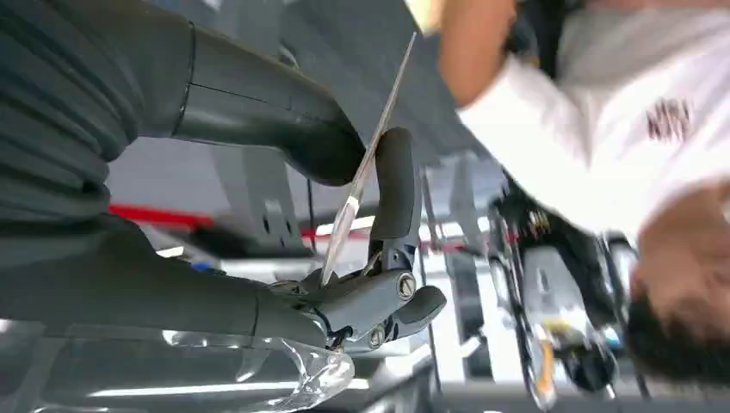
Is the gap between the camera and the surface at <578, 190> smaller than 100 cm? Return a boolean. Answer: true
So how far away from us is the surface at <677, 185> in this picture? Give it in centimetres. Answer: approximately 62.0 cm
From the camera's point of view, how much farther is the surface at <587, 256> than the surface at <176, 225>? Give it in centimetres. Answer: approximately 55.5 cm
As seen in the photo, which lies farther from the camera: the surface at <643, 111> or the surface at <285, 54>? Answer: the surface at <285, 54>
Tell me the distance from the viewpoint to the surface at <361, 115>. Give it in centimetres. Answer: approximately 262.1 cm
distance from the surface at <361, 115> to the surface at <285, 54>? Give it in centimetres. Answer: approximately 88.4 cm
